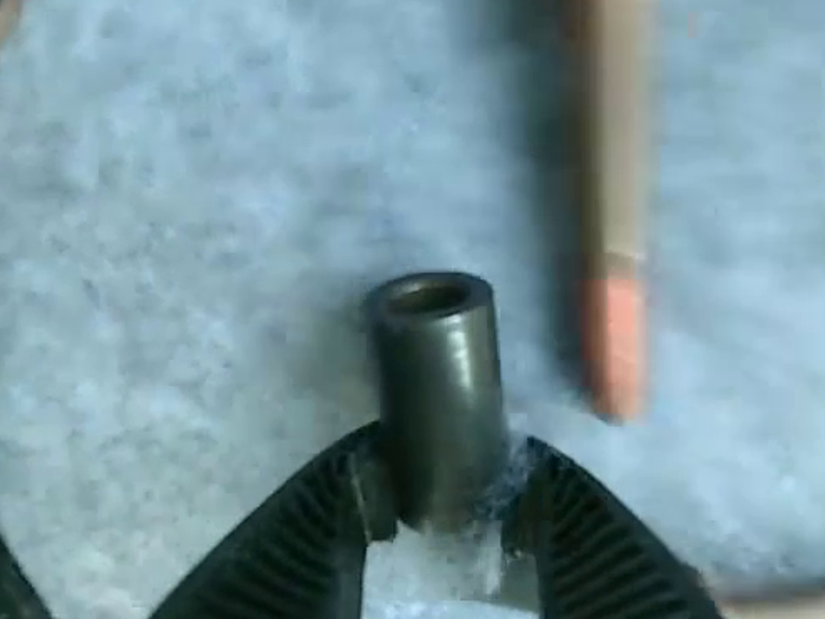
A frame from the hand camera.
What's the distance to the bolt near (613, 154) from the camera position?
Close to 3.7 in.
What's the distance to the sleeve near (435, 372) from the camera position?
Close to 3.9 in.
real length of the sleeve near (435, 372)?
That's around 1.5 in.
